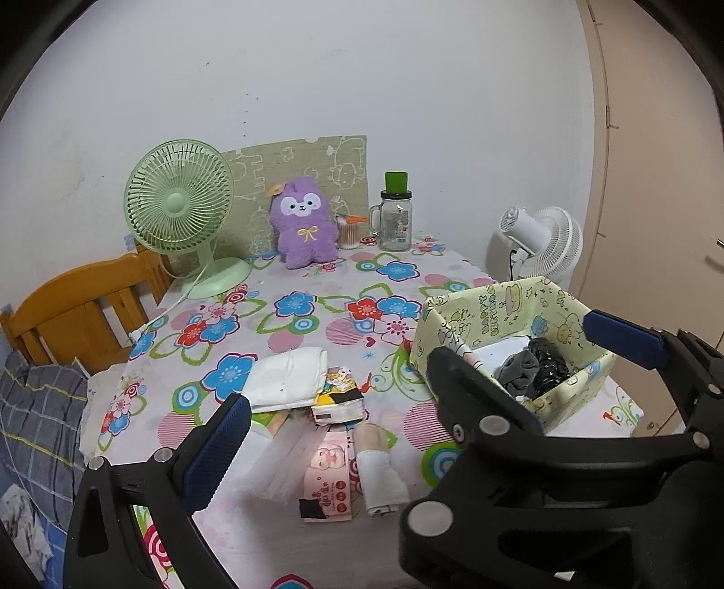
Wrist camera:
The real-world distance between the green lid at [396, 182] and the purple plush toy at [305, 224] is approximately 22 centimeters.
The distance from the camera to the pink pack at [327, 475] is 22 centimeters.
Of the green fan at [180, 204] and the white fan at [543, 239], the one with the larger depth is the white fan.
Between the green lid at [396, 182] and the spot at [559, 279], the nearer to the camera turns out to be the green lid at [396, 182].
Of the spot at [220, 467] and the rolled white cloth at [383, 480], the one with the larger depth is the rolled white cloth at [383, 480].
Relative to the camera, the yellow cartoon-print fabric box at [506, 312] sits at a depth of 32 centimeters.
